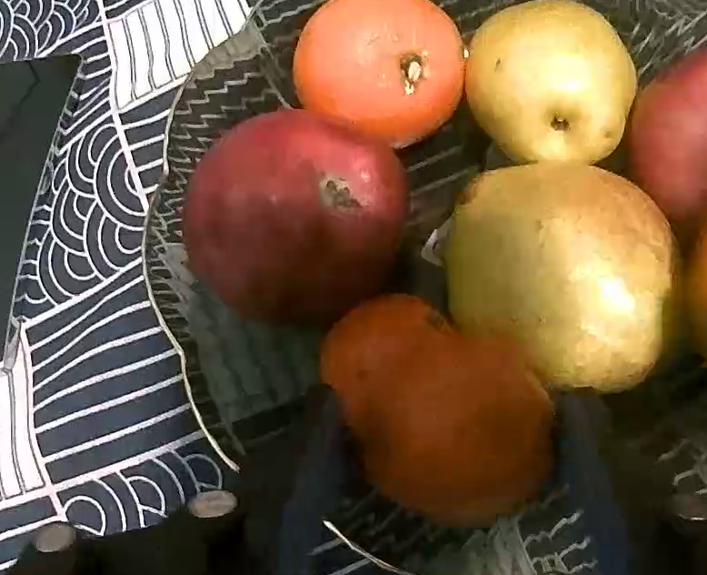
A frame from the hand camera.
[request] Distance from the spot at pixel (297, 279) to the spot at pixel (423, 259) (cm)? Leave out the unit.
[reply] 5.6
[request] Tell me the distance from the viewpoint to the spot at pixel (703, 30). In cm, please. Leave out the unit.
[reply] 17.6
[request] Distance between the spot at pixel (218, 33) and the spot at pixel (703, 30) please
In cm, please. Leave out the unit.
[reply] 21.5
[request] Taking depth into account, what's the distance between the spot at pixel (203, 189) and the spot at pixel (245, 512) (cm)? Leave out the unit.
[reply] 9.5
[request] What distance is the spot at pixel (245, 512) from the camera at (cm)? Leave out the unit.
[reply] 7.9
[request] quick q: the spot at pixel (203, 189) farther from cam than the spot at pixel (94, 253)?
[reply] No
